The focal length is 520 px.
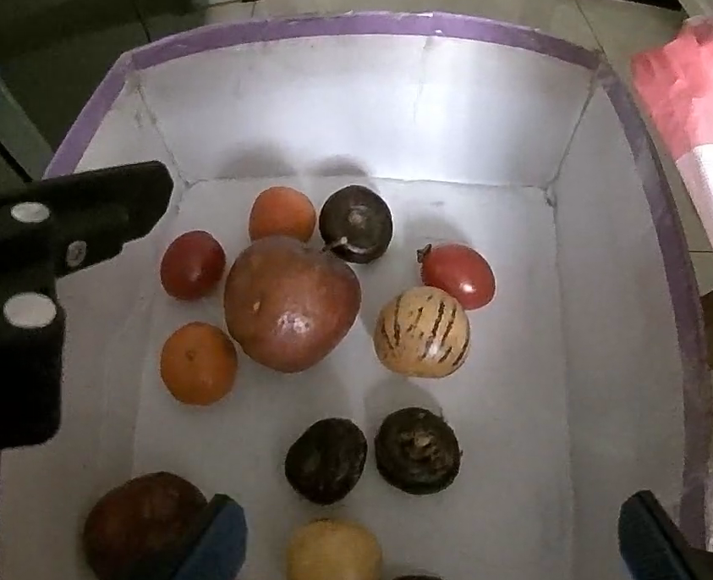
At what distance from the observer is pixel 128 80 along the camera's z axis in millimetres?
242

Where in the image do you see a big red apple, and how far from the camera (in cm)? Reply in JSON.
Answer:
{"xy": [293, 310], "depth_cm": 23.2}

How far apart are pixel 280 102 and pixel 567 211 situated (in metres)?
0.17

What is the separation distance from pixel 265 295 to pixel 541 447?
0.526 ft

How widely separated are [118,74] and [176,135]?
0.06m

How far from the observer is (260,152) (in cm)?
31.9

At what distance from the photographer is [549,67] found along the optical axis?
23.5 cm

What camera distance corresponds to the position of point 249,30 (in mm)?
238

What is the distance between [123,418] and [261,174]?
0.570ft

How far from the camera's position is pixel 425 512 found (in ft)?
0.80

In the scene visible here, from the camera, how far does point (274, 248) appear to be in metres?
0.24

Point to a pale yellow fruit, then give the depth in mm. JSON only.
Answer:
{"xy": [335, 564], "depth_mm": 213}

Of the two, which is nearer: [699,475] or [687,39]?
[687,39]

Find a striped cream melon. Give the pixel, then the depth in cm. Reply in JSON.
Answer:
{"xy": [424, 333], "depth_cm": 23.8}

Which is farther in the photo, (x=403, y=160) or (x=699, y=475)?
(x=403, y=160)

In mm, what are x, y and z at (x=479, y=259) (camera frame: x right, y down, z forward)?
(64, -17, 271)

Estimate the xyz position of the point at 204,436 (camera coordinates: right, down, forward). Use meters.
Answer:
(-0.086, 0.078, 0.272)

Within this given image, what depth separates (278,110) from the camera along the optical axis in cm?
28.7

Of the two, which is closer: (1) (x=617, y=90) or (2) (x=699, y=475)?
(2) (x=699, y=475)

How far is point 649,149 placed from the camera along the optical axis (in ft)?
0.63
